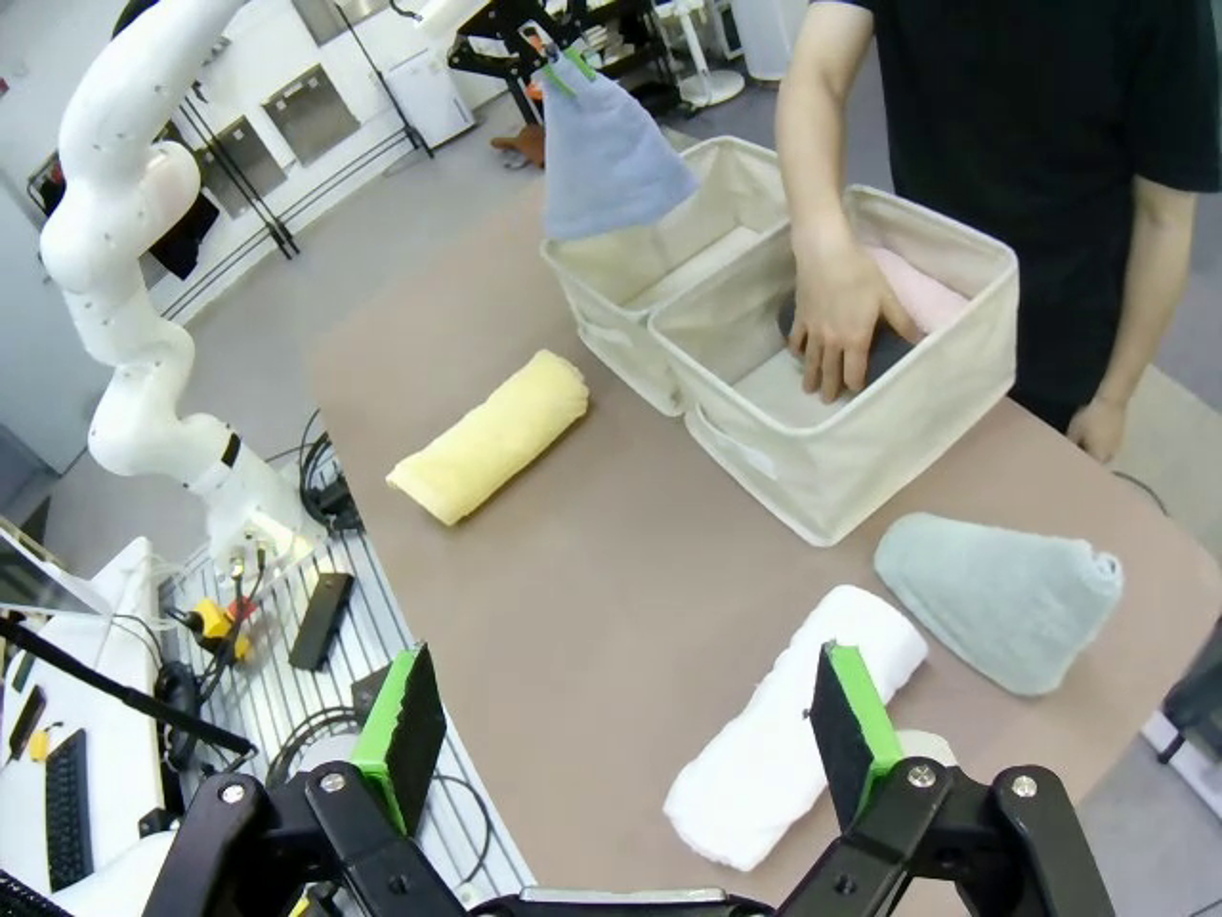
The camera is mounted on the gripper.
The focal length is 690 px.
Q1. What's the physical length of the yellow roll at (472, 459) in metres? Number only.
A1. 0.217

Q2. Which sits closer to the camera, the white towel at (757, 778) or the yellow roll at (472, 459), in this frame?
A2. white towel

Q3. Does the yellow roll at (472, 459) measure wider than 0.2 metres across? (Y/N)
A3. N

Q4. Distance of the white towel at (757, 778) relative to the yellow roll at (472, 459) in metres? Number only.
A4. 0.429

